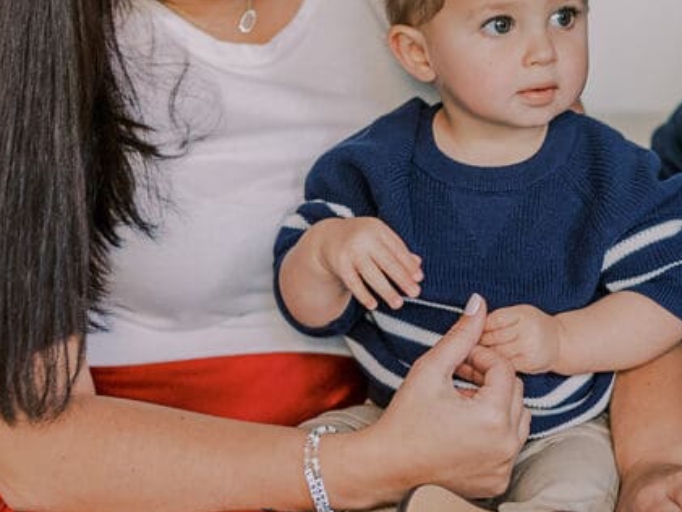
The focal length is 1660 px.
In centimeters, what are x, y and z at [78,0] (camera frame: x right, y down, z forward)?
(-24, -24, 156)

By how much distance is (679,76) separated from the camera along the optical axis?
2.33m

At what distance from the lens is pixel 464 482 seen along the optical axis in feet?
5.03

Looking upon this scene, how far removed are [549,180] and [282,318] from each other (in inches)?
13.8

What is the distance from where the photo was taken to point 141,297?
1.74m

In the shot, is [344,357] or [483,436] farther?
[344,357]

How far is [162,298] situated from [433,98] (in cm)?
36

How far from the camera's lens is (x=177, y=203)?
5.61 feet

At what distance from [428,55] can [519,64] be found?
12 cm

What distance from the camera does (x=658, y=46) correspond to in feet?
7.61

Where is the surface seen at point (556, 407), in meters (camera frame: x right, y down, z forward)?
(0.21, 0.15, 1.62)

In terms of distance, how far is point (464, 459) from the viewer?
1.51m

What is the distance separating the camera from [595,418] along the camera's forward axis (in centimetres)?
168

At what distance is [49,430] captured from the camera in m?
1.61

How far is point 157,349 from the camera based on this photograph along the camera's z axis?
69.2 inches

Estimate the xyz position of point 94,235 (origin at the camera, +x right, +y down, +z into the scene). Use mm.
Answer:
(-241, -20, 1663)

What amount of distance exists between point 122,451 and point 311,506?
0.61 ft

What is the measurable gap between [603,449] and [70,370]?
0.52 meters

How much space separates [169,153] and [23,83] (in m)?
0.20
